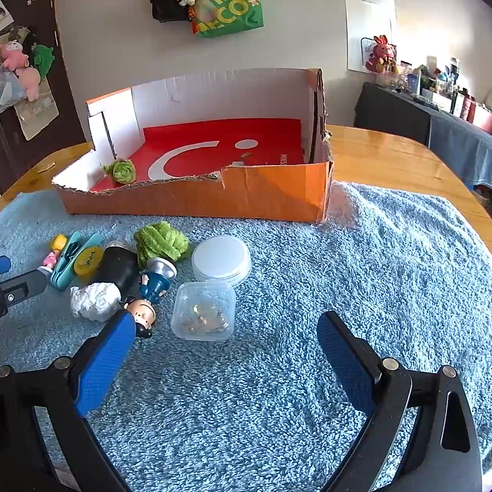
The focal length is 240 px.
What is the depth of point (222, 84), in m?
0.29
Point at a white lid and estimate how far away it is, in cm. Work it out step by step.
Location: (223, 257)
Opposite edges: (192, 254), (251, 263)
Span in the image = sqrt((251 - 192)**2 + (263 - 254)**2) = 60 px
Actual span ~ 3.9 cm
Distance = focal length * actual span / span in the image = 240 * 3.9 / 60 = 15.6 cm
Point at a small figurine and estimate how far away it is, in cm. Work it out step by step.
Location: (154, 287)
Opposite edges: (143, 272), (169, 287)
Span in the image = sqrt((169 - 143)**2 + (287 - 272)**2) = 30 px
Actual span ~ 1.9 cm
Distance = focal length * actual span / span in the image = 240 * 1.9 / 30 = 15.2 cm
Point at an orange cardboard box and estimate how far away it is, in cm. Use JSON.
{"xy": [283, 191], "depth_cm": 15.7}
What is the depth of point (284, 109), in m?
0.29
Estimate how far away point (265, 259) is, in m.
0.16
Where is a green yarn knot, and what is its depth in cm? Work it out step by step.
Location: (156, 240)
Opposite edges: (158, 222), (165, 258)
Span in the image = sqrt((165 - 158)**2 + (258 - 222)**2) = 37 px
Actual span ~ 2.5 cm
Distance = focal length * actual span / span in the image = 240 * 2.5 / 37 = 16.2 cm
